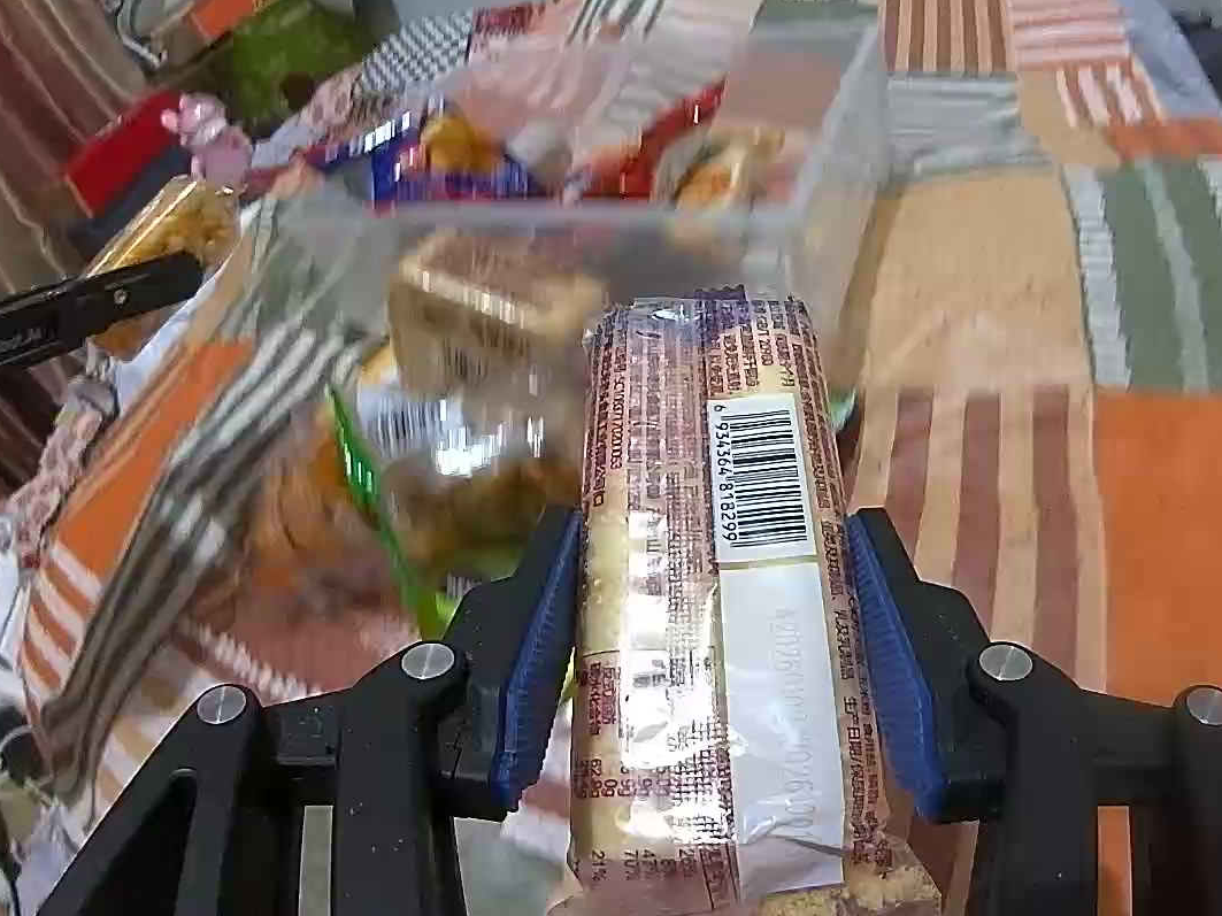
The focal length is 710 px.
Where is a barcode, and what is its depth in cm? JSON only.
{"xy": [759, 483], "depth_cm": 10.9}
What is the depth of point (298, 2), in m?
1.357
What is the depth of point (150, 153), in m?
0.897
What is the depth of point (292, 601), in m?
0.206
